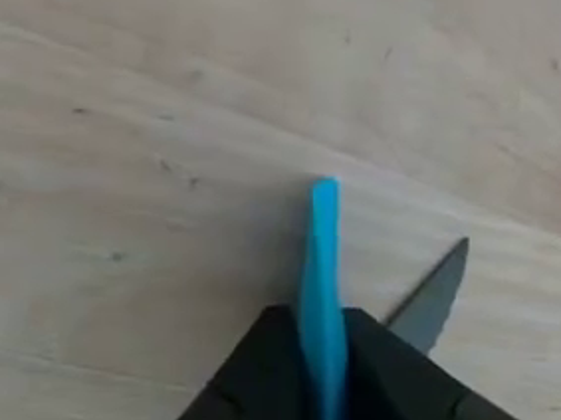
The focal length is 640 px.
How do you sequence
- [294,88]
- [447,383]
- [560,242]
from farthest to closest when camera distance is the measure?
[560,242]
[294,88]
[447,383]

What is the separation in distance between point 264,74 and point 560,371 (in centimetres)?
8.5

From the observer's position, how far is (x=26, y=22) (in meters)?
0.083

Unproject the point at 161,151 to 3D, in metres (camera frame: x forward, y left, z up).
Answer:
(0.093, 0.017, 0.008)

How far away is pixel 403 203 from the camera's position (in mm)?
109

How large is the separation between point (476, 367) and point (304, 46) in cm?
6.8

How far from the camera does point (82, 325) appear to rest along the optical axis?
94 millimetres

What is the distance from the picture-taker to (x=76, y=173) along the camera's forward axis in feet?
0.294

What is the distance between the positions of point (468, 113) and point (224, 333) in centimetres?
5.5

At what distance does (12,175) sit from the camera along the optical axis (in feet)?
0.284

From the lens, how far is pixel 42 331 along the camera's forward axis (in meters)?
0.092

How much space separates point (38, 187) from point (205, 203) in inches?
0.94

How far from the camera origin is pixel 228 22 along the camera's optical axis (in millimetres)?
92

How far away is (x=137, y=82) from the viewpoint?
9.0 centimetres

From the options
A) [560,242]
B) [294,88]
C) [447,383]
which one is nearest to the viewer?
[447,383]

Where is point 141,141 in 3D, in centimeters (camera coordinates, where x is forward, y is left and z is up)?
(9.2, 2.0, 1.0)

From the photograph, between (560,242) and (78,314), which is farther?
(560,242)

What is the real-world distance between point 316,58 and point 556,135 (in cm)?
4.8

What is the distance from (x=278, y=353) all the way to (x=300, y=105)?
3.8cm

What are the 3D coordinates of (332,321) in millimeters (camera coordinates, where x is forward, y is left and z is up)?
(92, -7, -16)

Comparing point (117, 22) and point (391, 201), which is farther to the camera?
point (391, 201)

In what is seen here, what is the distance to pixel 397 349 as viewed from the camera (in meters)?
0.088

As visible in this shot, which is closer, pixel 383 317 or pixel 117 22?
pixel 117 22
